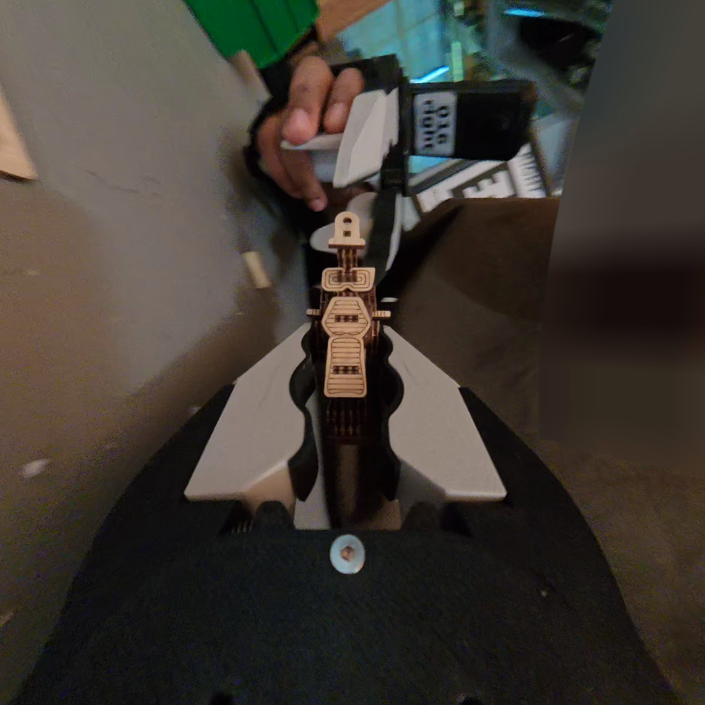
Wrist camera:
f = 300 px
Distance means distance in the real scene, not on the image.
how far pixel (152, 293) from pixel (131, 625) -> 11.8 cm
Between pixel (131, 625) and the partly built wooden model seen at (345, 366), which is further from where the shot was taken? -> the partly built wooden model seen at (345, 366)
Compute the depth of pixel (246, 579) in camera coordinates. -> 4.7 cm
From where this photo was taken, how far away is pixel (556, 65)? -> 278.3 cm
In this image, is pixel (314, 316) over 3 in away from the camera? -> yes
